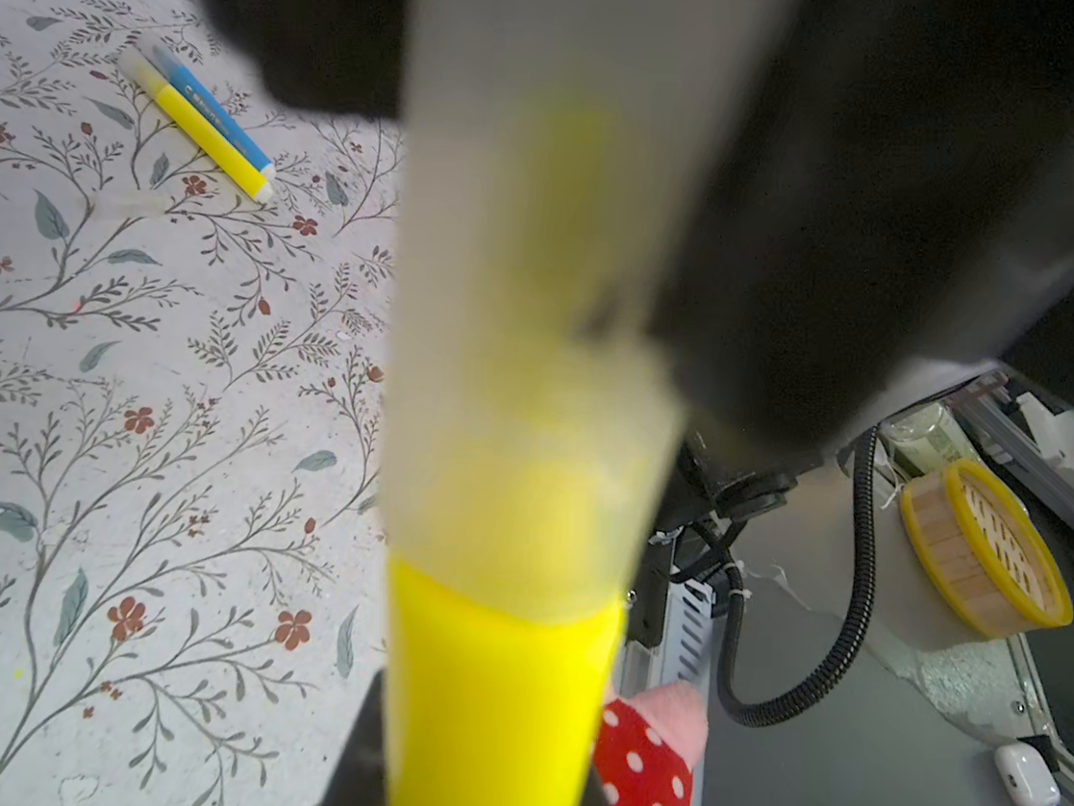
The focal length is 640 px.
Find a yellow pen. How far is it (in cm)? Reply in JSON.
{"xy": [136, 69], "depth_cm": 42.0}
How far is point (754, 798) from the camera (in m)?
0.065
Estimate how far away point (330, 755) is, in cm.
28.1
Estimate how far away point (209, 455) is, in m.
0.319
